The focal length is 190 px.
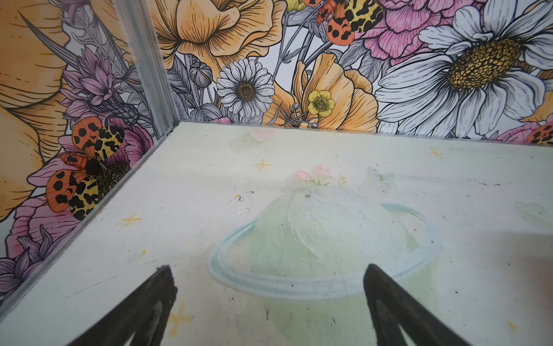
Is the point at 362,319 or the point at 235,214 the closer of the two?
the point at 362,319

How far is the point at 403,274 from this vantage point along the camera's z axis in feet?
0.68

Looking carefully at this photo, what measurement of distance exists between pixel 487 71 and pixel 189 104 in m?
0.62

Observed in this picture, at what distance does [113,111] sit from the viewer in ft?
1.15

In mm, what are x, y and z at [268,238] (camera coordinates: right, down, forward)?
(-3, 80, 236)

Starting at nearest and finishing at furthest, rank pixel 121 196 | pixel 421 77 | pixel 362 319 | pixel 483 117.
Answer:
pixel 362 319 → pixel 121 196 → pixel 421 77 → pixel 483 117

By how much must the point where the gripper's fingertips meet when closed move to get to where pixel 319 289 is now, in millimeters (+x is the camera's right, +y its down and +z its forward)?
(50, 63, 100)

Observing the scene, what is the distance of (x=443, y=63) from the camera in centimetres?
37.0

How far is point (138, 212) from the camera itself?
26.3 cm

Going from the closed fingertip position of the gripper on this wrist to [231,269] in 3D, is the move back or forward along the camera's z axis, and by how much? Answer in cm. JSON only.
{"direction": "forward", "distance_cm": 11.4}

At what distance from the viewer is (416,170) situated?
33.7cm

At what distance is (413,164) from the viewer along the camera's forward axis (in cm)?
35.0

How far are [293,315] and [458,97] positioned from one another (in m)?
0.51

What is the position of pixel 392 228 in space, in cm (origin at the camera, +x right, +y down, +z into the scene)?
(15.6, 7.3, 24.8)

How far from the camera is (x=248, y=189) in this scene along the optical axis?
11.72 inches

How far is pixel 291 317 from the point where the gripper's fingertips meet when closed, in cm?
11.4

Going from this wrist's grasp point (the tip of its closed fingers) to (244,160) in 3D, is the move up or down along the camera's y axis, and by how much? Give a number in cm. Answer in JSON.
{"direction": "up", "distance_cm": 6.3}

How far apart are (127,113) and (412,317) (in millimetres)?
477

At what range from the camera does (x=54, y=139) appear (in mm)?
259

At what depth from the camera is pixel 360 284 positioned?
0.20m

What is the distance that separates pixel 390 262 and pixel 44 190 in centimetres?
43.5

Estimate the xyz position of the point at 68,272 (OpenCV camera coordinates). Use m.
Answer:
(-0.212, 0.104, 0.204)

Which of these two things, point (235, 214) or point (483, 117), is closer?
point (235, 214)

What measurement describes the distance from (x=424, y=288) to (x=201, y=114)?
506 mm

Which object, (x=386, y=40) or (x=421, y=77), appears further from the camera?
(x=421, y=77)

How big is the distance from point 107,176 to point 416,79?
612mm

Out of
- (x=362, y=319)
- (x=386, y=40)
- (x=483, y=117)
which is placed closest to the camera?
(x=362, y=319)
